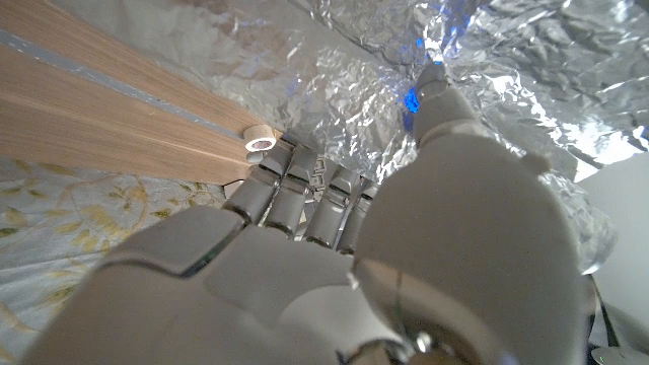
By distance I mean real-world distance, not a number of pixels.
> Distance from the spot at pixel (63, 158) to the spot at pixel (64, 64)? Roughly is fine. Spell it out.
Two hundred forty-five millimetres.
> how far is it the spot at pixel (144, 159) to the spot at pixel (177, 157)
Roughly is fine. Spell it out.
Fifty-nine millimetres.
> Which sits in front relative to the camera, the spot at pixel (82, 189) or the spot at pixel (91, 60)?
The spot at pixel (91, 60).
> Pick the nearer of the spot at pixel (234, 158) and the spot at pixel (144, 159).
The spot at pixel (144, 159).
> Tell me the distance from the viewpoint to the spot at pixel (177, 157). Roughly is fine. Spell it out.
Five hundred three millimetres.
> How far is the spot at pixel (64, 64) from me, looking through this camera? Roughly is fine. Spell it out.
Two hundred forty millimetres.
